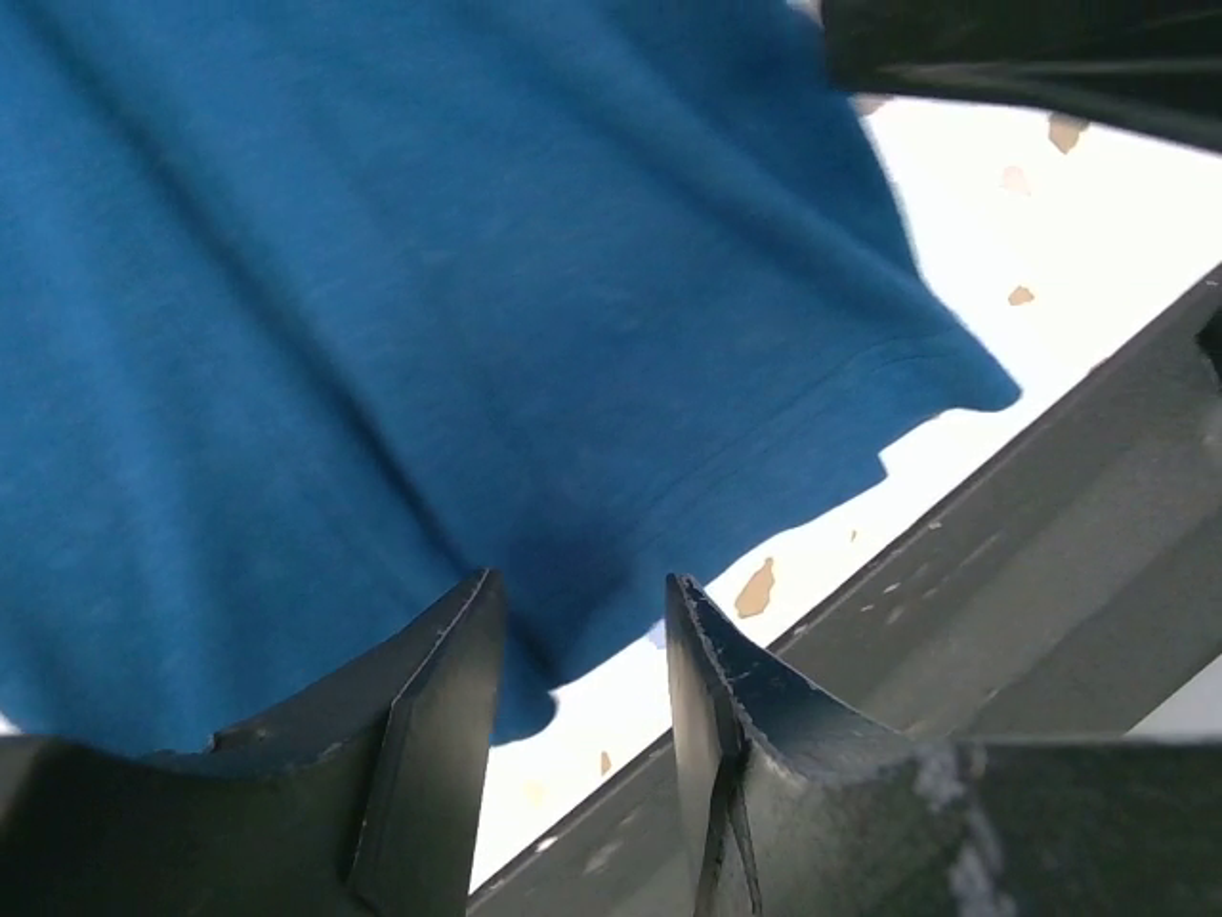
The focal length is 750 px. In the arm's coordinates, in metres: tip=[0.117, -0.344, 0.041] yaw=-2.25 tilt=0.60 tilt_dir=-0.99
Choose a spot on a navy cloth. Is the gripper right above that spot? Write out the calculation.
Navy cloth: at (396, 297)
Going straight down, the gripper lands at: (565, 545)
Offset right in the image: about -0.033 m
Offset up in the image: about 0.055 m
Image right, in the arm's axes = (cos(yaw), sin(yaw)) = (cos(-2.25), sin(-2.25)) = (-0.628, -0.778)
Image up, in the arm's axes = (-sin(yaw), cos(yaw)) = (0.778, -0.628)
Move = offset right * image right + offset up * image up = -0.033 * (-0.628, -0.778) + 0.055 * (0.778, -0.628) = (0.064, -0.009) m
Target = tip + move = (0.117, -0.344) + (0.064, -0.009) = (0.181, -0.353) m
Distance to move = sqrt(0.064^2 + (-0.009)^2) = 0.065 m
Lined up (within 0.02 m)? 0.065 >= 0.02, so no
